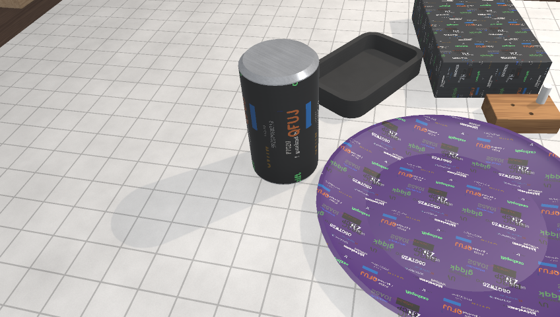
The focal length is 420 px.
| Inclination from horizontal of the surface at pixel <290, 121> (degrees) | 90 |
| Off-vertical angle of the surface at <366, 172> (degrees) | 75 |
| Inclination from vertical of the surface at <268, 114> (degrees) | 0 |
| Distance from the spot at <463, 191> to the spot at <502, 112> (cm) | 11 |
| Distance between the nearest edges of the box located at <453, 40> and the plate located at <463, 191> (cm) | 5 |
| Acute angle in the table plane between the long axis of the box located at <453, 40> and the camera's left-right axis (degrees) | 85 |
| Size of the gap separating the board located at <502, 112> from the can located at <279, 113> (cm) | 19 |
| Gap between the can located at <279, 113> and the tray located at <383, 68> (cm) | 6 |
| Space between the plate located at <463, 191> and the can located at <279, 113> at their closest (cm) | 1 |
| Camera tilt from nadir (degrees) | 45 |
